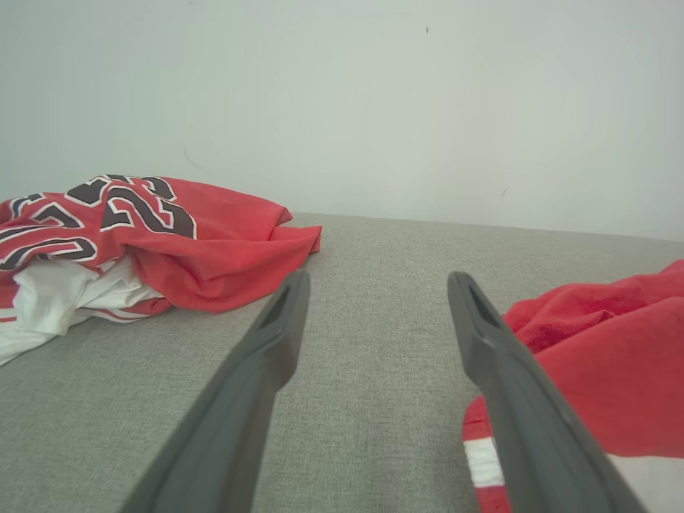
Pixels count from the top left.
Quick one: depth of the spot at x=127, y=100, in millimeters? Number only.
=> 619
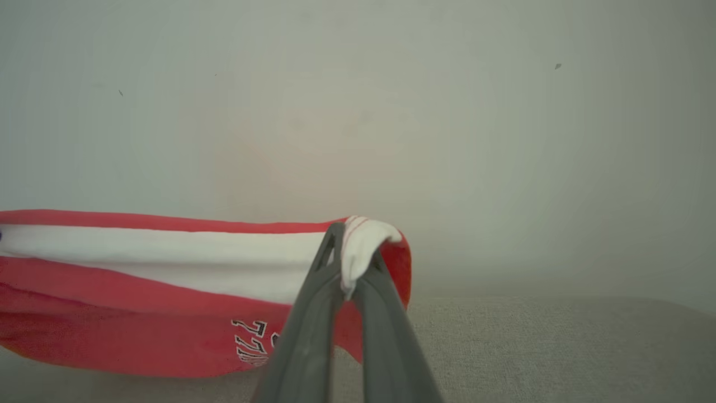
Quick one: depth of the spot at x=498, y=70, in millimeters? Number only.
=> 298
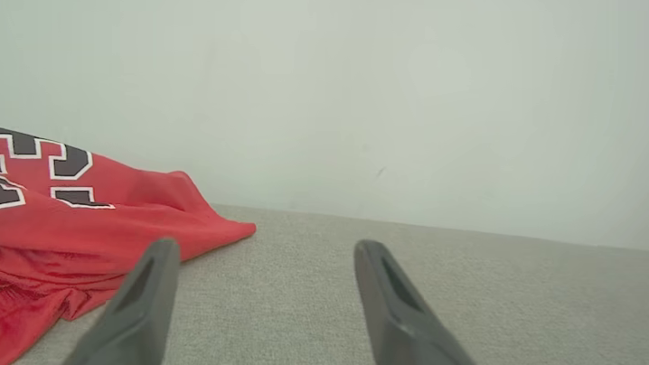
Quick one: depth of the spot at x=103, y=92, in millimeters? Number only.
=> 571
